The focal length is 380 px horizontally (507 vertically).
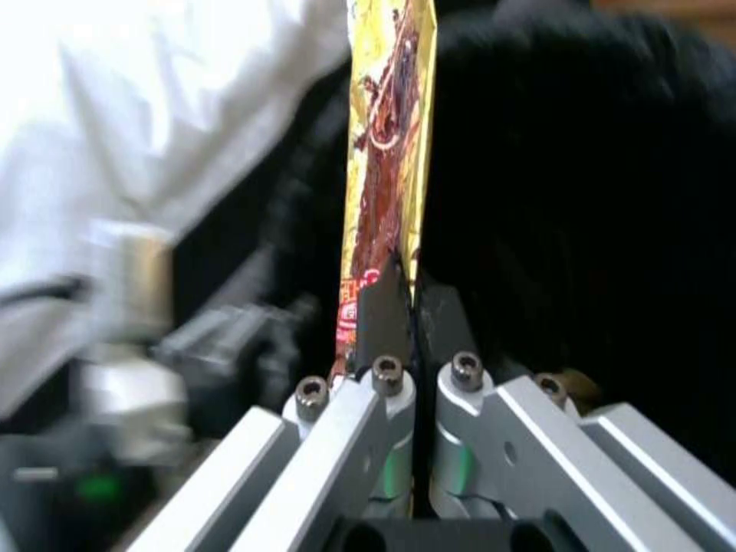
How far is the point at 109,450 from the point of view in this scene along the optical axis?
0.553 ft

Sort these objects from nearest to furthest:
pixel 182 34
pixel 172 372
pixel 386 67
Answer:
pixel 386 67 → pixel 172 372 → pixel 182 34

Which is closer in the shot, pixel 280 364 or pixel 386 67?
pixel 386 67

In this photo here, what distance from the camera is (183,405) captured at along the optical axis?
19.0 centimetres

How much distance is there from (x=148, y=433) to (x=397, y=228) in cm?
14.1

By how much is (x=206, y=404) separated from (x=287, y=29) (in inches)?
16.81

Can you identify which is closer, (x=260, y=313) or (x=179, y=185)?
(x=260, y=313)

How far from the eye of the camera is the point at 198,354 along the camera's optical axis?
0.200m

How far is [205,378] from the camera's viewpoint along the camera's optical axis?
19.5cm

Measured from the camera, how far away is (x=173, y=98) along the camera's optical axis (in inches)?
18.16

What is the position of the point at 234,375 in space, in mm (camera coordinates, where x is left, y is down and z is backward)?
(71, 39, -198)

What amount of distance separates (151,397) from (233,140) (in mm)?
391

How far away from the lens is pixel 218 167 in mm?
513

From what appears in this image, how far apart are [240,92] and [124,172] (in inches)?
6.32

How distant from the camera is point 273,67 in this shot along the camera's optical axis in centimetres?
50.0

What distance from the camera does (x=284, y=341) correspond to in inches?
9.18

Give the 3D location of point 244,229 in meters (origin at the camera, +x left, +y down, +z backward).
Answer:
(0.193, -0.057, -0.583)

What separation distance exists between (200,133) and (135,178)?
90 millimetres

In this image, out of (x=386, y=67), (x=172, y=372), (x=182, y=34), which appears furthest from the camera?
(x=182, y=34)

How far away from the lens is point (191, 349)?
7.99 inches

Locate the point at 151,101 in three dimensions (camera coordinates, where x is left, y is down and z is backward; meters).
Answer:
(0.267, -0.163, -0.456)

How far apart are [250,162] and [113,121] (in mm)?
165
